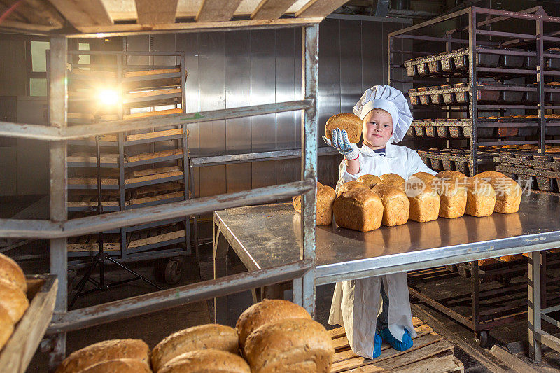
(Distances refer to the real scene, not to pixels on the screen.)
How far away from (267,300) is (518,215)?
54.5 inches

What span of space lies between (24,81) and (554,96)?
7.56m

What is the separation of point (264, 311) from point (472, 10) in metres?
3.02

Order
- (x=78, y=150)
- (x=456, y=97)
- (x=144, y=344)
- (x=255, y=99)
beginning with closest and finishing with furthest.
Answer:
(x=144, y=344)
(x=456, y=97)
(x=78, y=150)
(x=255, y=99)

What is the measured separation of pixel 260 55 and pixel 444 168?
3.53 meters

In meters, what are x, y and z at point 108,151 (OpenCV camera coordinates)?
(-2.16, -0.44, 5.17)

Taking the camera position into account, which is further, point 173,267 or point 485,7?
point 485,7

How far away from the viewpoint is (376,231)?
1706mm

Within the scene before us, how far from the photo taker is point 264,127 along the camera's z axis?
245 inches

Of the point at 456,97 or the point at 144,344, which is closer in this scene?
the point at 144,344

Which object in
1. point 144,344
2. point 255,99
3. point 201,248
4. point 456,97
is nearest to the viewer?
point 144,344

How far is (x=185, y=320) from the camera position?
314 centimetres

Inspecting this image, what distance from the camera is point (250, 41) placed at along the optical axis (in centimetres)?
602

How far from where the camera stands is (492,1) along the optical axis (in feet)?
21.6

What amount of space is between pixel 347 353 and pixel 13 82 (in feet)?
23.8

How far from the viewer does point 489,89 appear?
11.1 feet

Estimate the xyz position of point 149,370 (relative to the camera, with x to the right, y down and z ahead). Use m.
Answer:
(-0.29, 0.41, 0.92)

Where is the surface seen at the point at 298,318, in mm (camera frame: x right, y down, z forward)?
(48, 342, 1069)

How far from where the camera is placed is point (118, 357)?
928mm

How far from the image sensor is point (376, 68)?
6695 millimetres

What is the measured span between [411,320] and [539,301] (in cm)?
96

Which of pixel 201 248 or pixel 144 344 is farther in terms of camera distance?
pixel 201 248

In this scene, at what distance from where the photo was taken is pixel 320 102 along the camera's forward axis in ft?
21.3
